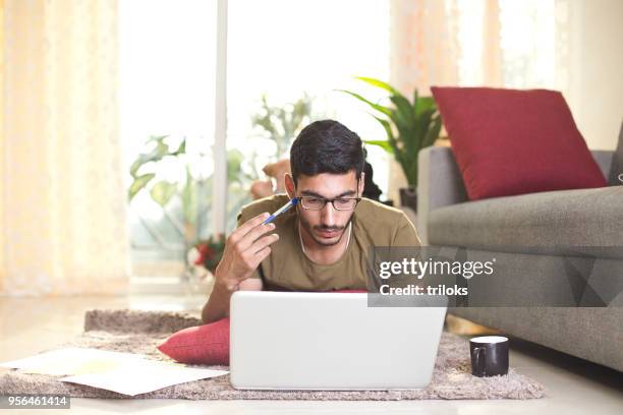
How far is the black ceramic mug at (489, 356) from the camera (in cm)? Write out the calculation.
Edge pixels: (489, 335), (489, 377)
Physical size ≈ 9.7 cm
Size in the image = 377 − 335 = 42 px
Focal length ≈ 830 px
Distance from the camera = focal length × physical size ÷ size in the image = 830 × 9.7 ÷ 42 = 191.7 cm
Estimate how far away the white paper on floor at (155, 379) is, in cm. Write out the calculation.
Edge pixels: (62, 380), (228, 371)
Physical size ≈ 35.7 cm
Size in the image = √((228 − 62)² + (380 − 371)²) = 166 px
Distance from the camera = focal length × physical size ÷ size in the image = 830 × 35.7 ÷ 166 = 178.5 cm
